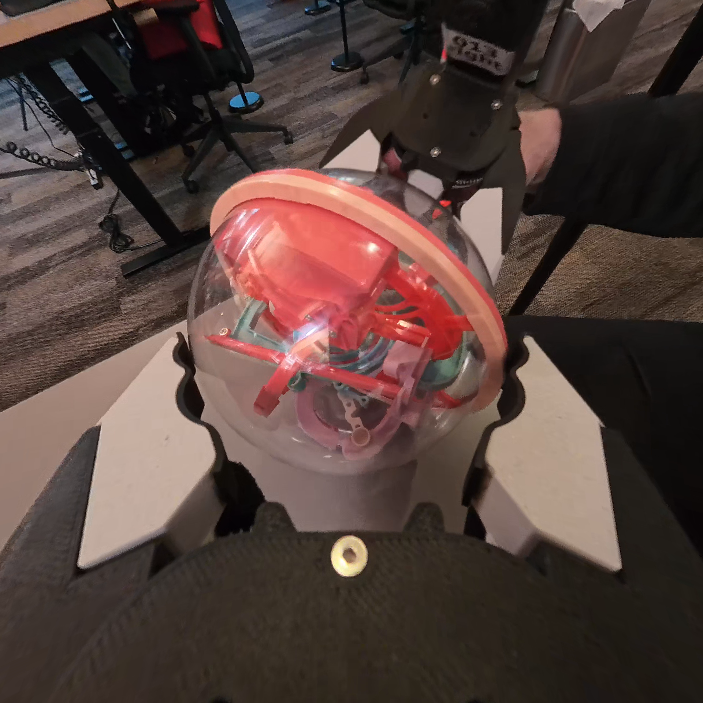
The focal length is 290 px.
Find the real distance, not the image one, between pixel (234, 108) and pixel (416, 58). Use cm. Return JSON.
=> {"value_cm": 126.6}
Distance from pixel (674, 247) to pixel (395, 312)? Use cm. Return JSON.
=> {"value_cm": 160.1}
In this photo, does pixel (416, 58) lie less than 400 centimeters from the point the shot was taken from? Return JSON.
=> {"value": true}
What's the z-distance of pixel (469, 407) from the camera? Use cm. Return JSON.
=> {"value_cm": 12.8}
